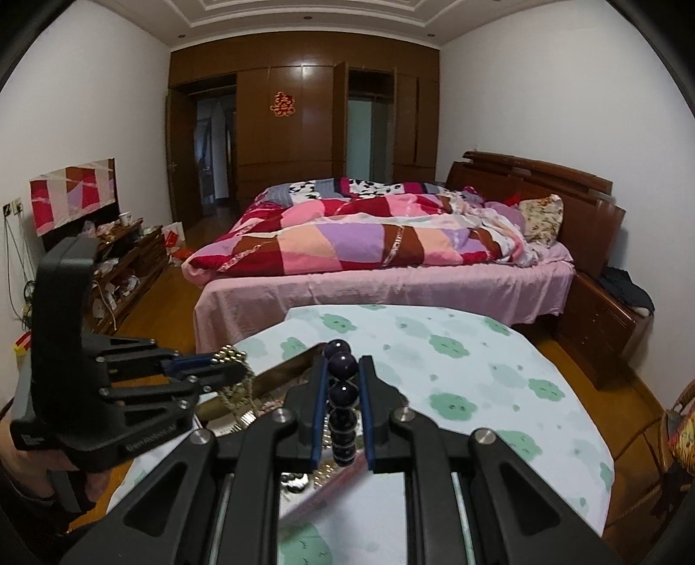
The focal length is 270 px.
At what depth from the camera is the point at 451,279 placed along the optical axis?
1008 millimetres

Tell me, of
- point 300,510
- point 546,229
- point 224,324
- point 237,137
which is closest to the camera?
point 300,510

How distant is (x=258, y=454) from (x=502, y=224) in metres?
1.564

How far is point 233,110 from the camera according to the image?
346.7 centimetres

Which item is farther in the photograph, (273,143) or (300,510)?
(273,143)

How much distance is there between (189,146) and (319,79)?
202.4 cm

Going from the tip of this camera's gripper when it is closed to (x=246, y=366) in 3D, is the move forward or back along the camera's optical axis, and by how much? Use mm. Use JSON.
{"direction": "forward", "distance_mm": 64}

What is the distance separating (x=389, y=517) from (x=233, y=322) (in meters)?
0.855

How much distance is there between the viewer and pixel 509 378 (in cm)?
33.2

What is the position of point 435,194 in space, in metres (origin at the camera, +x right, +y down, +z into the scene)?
(0.607, -0.647, 1.524)

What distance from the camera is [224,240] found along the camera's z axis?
1.008m

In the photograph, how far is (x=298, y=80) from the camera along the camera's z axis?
239.3 centimetres

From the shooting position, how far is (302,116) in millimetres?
2652

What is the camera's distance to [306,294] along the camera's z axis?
924mm

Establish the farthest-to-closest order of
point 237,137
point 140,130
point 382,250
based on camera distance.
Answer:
point 237,137, point 140,130, point 382,250

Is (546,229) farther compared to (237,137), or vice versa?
(237,137)

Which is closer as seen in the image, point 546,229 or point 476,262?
point 476,262

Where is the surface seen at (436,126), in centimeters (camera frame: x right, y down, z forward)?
(131.6, -230.5, 289.3)

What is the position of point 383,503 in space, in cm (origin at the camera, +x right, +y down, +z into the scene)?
(4.4, 20.4, 20.2)

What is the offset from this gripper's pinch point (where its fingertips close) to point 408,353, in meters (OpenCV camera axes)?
(0.106, 0.051, 0.268)

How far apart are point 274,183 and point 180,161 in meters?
1.394

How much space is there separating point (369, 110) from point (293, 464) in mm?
4367

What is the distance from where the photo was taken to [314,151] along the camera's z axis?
9.569 ft

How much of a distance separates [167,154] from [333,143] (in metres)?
2.086

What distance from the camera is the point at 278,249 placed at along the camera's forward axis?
3.103 feet

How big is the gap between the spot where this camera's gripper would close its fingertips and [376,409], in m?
0.048

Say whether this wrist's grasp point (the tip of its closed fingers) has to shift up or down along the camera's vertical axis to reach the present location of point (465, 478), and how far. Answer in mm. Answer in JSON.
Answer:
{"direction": "down", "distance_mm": 18}
